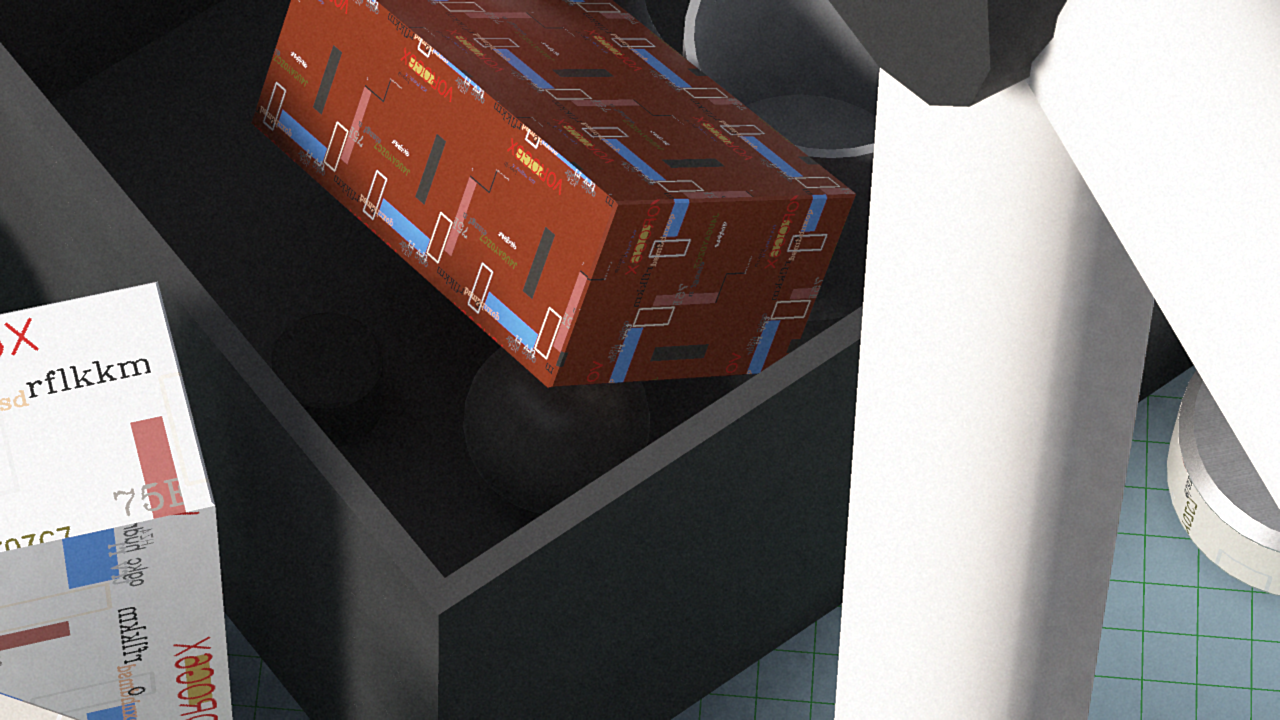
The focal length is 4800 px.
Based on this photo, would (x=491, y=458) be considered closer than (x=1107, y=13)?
No

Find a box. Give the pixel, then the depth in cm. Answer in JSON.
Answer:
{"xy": [560, 181], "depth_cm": 134.9}

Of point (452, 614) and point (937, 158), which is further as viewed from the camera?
point (452, 614)

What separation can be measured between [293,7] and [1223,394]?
2.440 ft

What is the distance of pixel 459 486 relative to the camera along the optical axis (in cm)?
148.0

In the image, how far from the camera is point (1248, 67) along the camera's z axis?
71.3 cm

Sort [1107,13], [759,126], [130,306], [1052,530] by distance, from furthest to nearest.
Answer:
1. [759,126]
2. [130,306]
3. [1052,530]
4. [1107,13]

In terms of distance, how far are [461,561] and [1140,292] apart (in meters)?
0.655

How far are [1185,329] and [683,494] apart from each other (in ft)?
1.958

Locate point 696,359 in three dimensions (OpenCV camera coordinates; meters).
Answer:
(0.016, 0.000, 1.390)

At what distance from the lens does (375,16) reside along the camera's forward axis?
55.38 inches

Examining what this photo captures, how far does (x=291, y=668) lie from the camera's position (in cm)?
142.7

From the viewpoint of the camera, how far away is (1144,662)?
4.795 feet

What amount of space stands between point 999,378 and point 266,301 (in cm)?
69.9

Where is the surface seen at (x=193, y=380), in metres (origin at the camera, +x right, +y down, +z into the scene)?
(-0.125, 0.006, 1.347)

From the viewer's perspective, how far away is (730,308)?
1.387m

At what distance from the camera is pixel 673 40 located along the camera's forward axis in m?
1.566

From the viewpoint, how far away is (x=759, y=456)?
1334 millimetres
